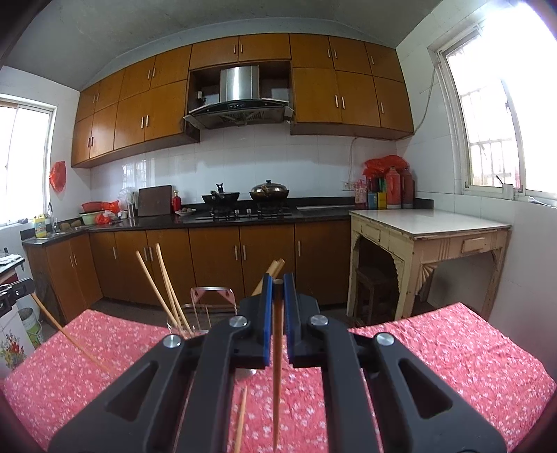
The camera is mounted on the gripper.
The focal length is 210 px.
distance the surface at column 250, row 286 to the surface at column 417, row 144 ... 1.90 m
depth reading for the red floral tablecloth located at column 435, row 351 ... 0.32 m
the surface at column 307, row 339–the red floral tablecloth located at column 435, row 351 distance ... 0.48 m
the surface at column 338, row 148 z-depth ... 1.93 m
